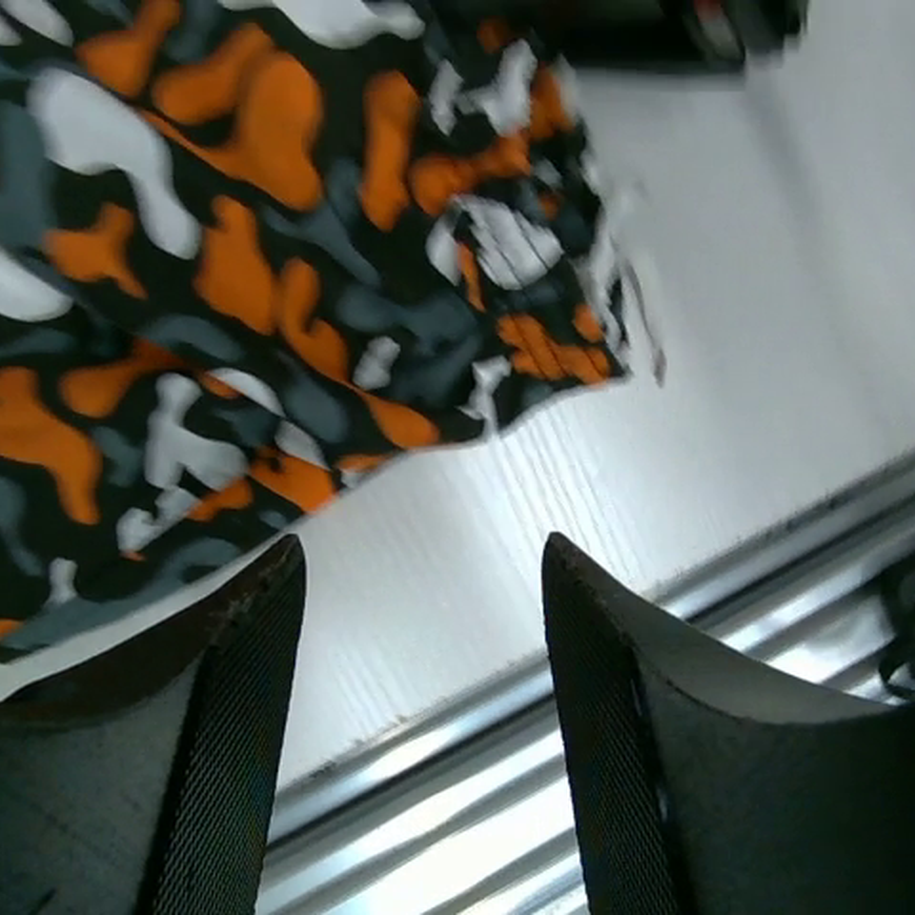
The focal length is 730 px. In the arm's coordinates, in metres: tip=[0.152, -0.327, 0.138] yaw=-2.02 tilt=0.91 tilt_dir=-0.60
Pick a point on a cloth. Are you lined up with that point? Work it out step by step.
Cloth: pixel (166, 265)
Going straight down, the gripper lands at: (368, 514)
Error right in the picture ≈ -0.066 m
Error up in the picture ≈ 0.081 m
Picture right, in the arm's axes = (cos(yaw), sin(yaw)) = (cos(-2.02), sin(-2.02)) = (-0.434, -0.901)
Picture up, in the arm's axes = (-sin(yaw), cos(yaw)) = (0.901, -0.434)
Move = error right × picture right + error up × picture up = -0.066 × (-0.434, -0.901) + 0.081 × (0.901, -0.434) = (0.102, 0.024) m
Target = tip + move = (0.152, -0.327) + (0.102, 0.024) = (0.254, -0.303) m
Length of the move = √(0.102² + 0.024²) = 0.105 m
Lined up (within 0.02 m)? 0.105 ≥ 0.02, so no
